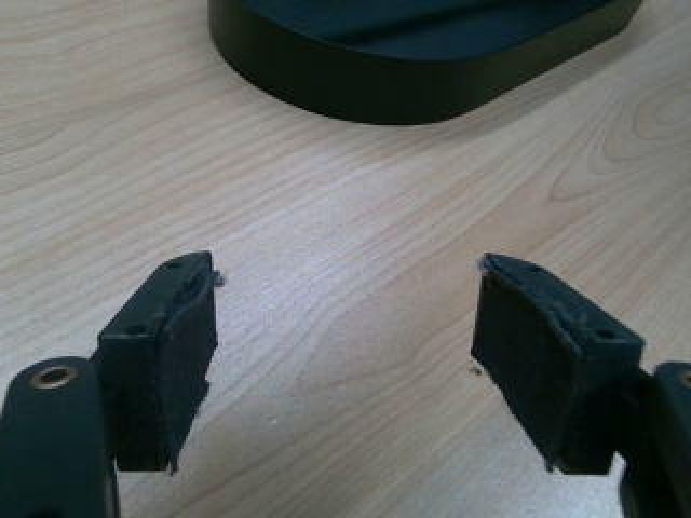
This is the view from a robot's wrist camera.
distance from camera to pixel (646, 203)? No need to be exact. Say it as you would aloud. Twenty centimetres.
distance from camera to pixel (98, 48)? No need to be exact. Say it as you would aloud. Twenty centimetres.
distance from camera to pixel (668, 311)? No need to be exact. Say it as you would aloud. Seventeen centimetres.
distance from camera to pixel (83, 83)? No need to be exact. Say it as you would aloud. Eighteen centimetres.
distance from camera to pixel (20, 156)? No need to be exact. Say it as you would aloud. Fifteen centimetres.
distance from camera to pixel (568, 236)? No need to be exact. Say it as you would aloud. Eighteen centimetres.
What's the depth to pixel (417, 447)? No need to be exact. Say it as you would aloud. Twelve centimetres.
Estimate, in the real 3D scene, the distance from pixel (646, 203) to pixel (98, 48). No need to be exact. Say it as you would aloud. Twenty-four centimetres.
